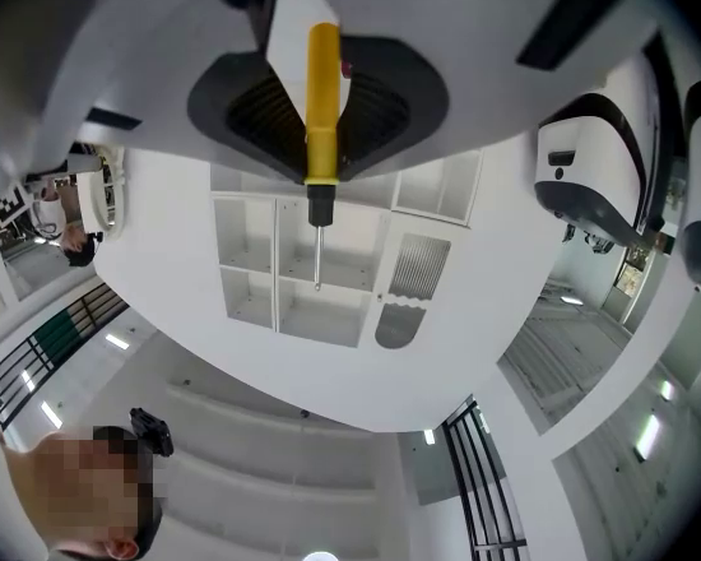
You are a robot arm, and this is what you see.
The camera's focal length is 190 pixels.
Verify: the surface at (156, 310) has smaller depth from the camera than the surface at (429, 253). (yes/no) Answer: no
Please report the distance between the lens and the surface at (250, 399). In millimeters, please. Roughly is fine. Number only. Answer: 3865
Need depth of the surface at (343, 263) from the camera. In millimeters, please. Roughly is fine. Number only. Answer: 961
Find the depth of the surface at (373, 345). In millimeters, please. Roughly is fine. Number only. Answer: 863
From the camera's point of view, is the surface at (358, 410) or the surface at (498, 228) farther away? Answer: surface at (358, 410)
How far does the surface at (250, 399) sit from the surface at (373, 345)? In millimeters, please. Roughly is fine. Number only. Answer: 4692
